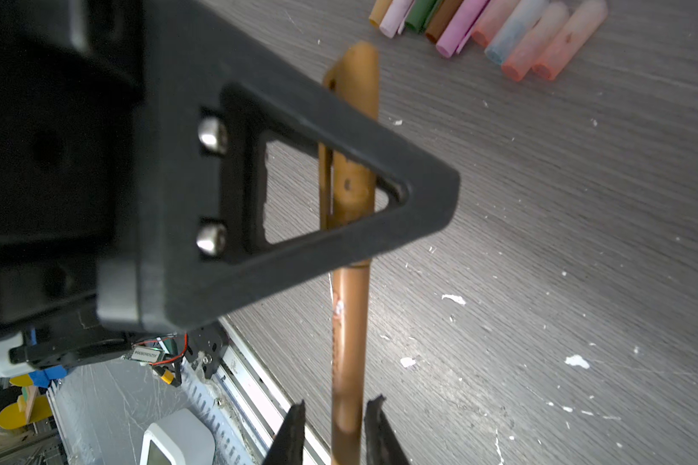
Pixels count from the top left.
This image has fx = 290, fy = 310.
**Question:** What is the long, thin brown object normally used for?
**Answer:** Writing or drawing

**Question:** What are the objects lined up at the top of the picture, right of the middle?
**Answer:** They are a row of pen caps in several colours.

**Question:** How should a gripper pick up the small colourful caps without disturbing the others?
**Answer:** Grip one cap gently at a time by its sides, starting from an end of the row so the others don't roll.

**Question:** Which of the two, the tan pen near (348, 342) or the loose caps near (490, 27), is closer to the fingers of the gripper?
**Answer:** the tan pen

